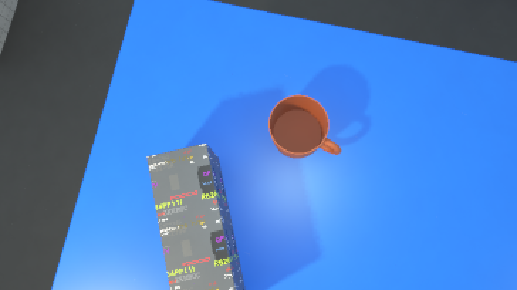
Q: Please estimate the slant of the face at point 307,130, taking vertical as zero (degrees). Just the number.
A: 90
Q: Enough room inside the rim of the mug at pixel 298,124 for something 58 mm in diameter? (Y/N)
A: Y
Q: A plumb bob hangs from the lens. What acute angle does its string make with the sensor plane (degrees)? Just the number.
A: 81
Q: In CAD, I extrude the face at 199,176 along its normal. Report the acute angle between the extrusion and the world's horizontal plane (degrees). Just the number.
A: 90
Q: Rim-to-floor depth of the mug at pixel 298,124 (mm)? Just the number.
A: 80
